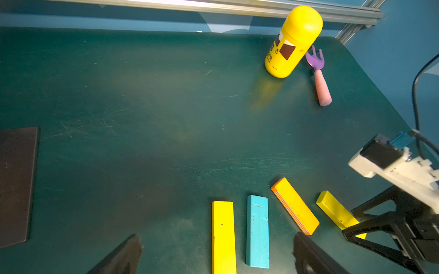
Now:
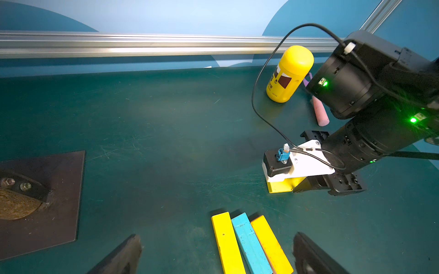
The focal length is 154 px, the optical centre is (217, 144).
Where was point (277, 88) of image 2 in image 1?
[278, 59]
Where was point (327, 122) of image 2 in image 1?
[329, 101]
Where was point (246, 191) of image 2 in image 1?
[241, 177]
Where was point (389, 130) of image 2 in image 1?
moved
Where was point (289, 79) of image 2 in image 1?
[293, 48]
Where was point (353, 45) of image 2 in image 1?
moved
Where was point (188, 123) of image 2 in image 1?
[174, 97]
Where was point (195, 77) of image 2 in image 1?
[182, 42]
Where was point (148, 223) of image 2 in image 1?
[123, 216]
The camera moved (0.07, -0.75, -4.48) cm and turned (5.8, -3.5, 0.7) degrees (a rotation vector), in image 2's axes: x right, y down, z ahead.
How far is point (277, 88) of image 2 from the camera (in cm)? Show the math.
In image 1: (278, 59)
Lens distortion: small, but non-square pixels can throw off triangulation
Depth ≈ 38.3 cm
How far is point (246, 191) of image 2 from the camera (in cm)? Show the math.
In image 1: (241, 177)
Lens distortion: small
With the camera's turn undone = (241, 177) rotated by (-5.8, 3.5, -0.7) degrees = (252, 194)
Parallax in x = 252 - 246 = 6 px, too small to triangulate
Depth ≈ 29.0 cm
